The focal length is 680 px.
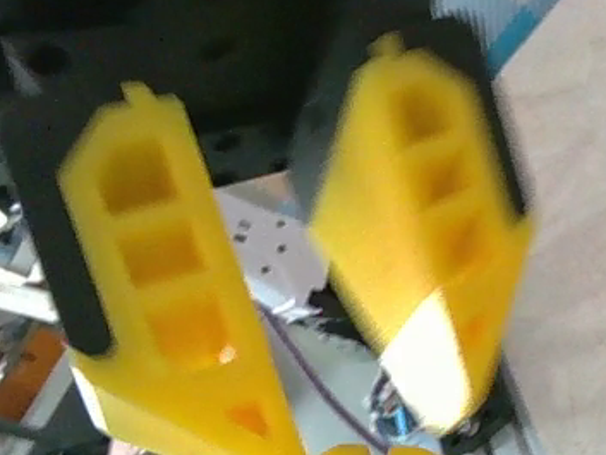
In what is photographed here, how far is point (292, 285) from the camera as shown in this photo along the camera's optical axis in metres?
0.461

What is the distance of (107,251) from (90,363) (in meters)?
0.015

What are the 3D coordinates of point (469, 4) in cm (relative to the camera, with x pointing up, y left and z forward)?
(23.8, -17.8, 70.6)

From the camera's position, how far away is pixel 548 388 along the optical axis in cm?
44.5

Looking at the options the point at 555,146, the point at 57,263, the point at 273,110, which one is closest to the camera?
the point at 57,263

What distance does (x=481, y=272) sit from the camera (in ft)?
0.365

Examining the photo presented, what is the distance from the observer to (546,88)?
59.0cm

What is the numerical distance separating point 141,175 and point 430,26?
0.055 metres

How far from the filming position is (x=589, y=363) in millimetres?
424

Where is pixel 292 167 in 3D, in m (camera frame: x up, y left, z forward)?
(0.014, 0.002, 0.160)

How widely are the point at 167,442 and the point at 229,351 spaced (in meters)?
0.016

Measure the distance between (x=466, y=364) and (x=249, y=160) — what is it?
7.5cm

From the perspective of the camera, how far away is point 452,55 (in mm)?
116

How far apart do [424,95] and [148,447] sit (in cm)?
7.4

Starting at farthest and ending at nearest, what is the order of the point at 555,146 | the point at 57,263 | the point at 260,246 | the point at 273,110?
the point at 555,146 > the point at 260,246 > the point at 273,110 > the point at 57,263

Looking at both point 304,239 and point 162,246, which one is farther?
point 304,239

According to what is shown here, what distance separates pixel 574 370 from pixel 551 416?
0.034m

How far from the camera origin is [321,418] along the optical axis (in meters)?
0.665

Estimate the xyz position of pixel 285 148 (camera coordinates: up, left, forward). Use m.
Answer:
(0.018, 0.004, 0.159)

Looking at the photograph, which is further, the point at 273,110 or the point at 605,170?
the point at 605,170

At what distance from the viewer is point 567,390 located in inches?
16.97

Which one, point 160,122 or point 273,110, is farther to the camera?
point 273,110

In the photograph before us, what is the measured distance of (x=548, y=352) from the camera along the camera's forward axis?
0.459 metres
